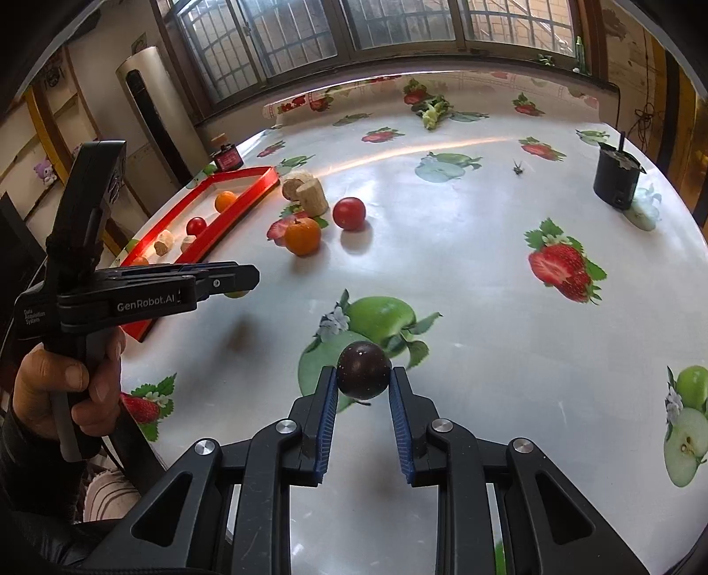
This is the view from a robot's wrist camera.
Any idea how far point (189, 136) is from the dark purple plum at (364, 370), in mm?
2289 mm

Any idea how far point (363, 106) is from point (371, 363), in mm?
694 mm

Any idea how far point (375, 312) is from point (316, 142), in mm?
430 mm

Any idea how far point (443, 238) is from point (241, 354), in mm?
188 mm

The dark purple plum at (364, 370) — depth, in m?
0.111 m

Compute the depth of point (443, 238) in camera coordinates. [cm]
21.7 cm

